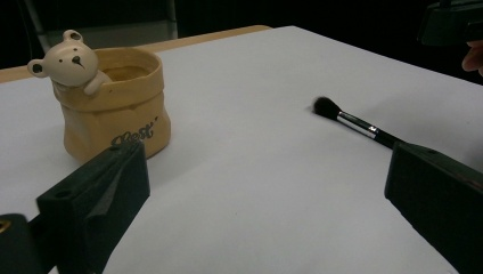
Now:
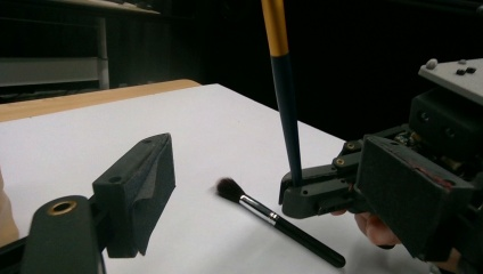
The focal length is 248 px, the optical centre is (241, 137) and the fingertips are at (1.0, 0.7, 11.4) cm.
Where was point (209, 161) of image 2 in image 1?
[300, 87]
